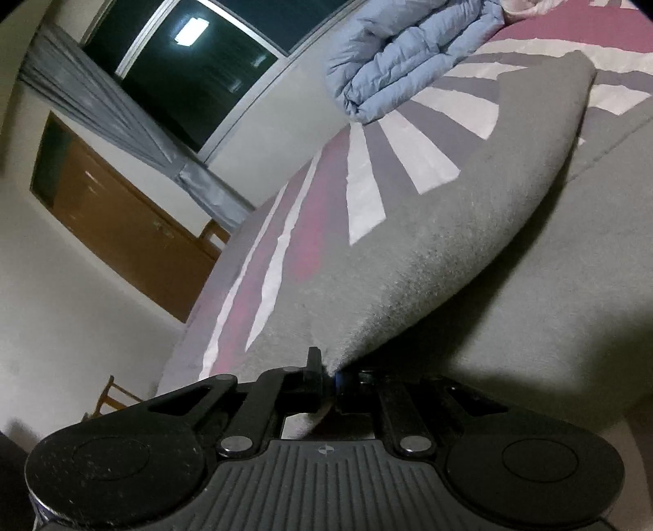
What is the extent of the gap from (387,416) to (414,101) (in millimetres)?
689

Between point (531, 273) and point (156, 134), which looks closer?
point (531, 273)

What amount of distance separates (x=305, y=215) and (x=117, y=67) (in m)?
1.938

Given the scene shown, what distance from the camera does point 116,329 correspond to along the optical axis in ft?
6.259

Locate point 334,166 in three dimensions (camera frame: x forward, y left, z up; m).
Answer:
(0.695, -0.018, 0.278)

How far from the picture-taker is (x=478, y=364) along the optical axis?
14.8 cm

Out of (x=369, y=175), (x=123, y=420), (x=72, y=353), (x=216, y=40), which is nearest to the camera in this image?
(x=123, y=420)

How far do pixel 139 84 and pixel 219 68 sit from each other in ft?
1.923

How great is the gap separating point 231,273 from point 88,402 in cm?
166.1

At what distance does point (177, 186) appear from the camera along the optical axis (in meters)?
1.674

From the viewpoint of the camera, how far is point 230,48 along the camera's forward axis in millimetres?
1283

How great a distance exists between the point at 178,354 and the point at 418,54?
101.5cm

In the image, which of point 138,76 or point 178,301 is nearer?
point 138,76

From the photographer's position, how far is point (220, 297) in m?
0.767

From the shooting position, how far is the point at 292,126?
1520mm

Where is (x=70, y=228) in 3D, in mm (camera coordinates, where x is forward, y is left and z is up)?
(1820, 2139, 444)

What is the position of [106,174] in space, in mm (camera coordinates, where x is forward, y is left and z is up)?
(1584, 1523, 741)

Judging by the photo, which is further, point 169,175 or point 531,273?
point 169,175

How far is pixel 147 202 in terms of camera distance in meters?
1.733

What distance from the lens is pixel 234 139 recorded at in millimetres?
1574

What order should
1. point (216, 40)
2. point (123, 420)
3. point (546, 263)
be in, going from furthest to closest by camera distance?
point (216, 40) → point (546, 263) → point (123, 420)

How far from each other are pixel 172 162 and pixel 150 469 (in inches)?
73.07

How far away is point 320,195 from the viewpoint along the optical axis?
2.036 feet
